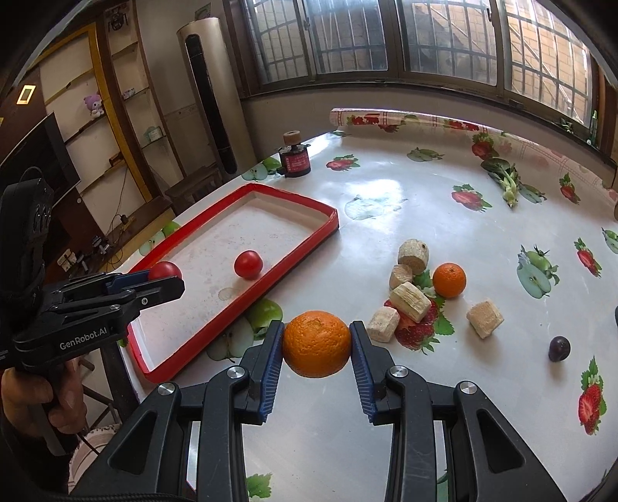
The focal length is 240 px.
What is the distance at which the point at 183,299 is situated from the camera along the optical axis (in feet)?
0.89

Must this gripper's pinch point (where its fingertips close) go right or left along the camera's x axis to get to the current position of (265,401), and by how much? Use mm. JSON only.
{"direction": "left", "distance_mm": 18}

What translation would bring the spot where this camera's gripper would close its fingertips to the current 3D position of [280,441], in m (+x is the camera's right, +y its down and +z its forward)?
(-0.029, 0.105, 0.023)

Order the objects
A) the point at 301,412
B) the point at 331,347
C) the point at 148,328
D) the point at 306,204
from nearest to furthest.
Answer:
the point at 331,347
the point at 301,412
the point at 148,328
the point at 306,204

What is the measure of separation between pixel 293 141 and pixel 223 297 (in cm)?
31.7

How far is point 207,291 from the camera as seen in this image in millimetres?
274

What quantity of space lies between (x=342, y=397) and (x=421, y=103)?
1416 millimetres

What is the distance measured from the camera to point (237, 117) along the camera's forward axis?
1639 millimetres

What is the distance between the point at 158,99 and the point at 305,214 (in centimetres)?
196.6

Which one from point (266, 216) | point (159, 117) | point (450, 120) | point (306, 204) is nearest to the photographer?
point (306, 204)

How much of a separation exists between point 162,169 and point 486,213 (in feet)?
7.33

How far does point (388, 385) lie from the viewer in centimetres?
7.0

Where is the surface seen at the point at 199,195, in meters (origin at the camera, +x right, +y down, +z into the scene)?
(-0.897, -0.543, 1.632)

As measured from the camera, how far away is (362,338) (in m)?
0.10

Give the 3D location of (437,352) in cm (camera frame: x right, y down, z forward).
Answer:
(11.0, 7.8, 18.3)

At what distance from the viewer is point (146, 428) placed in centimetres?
4.4

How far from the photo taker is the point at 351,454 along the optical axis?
0.14 metres

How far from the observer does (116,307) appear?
100 millimetres

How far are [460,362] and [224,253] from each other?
31.5cm

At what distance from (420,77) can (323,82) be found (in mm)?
701

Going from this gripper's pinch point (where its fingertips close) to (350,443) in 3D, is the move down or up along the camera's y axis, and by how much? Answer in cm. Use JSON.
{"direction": "down", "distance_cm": 10.1}

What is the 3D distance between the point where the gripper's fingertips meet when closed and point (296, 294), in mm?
127

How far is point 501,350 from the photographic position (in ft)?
0.54

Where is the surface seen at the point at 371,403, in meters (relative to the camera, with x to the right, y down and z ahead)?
(0.018, 0.044, 0.066)

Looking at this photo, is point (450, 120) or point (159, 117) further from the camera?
point (159, 117)

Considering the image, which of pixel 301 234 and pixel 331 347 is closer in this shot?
pixel 331 347

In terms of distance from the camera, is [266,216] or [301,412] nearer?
[301,412]
